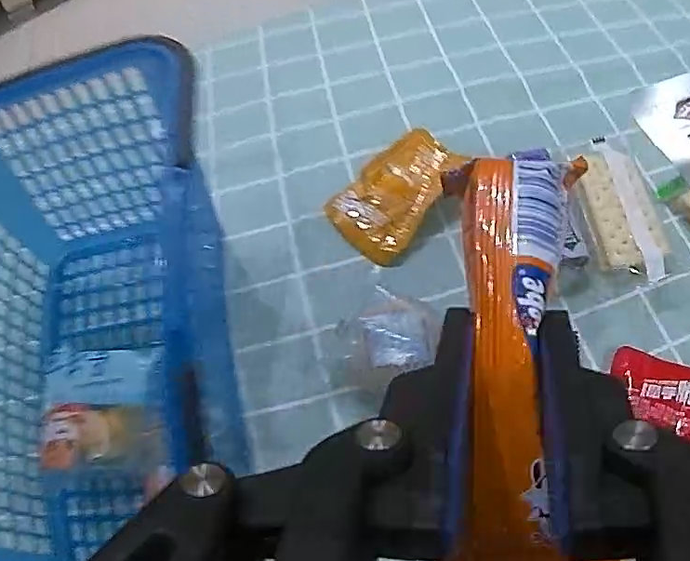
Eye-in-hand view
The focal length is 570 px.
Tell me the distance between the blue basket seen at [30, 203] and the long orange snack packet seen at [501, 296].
That's roughly 32.1 centimetres.

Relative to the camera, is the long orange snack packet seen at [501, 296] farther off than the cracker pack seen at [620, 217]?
no

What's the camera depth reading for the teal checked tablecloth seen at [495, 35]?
The depth is 40.0 centimetres.

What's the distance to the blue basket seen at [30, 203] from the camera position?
The depth is 32.5 centimetres.

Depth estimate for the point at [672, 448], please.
I'd say 6.8 centimetres.

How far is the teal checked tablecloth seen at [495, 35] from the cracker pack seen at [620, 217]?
~19.2 centimetres

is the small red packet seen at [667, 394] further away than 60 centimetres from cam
no

